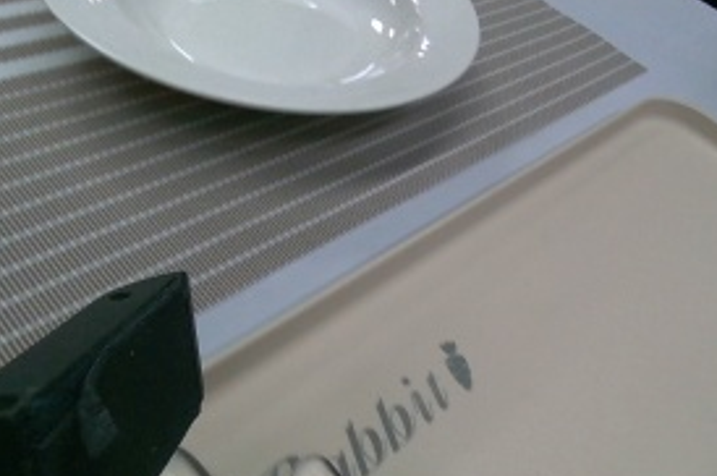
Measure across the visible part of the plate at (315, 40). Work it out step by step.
Actual size ≈ 17.9 cm
Edge pixels: (87, 41), (477, 41)
Apparent size = 477 - 87 = 390 px
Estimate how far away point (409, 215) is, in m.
0.26
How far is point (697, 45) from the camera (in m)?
0.45
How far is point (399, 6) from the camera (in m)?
0.33
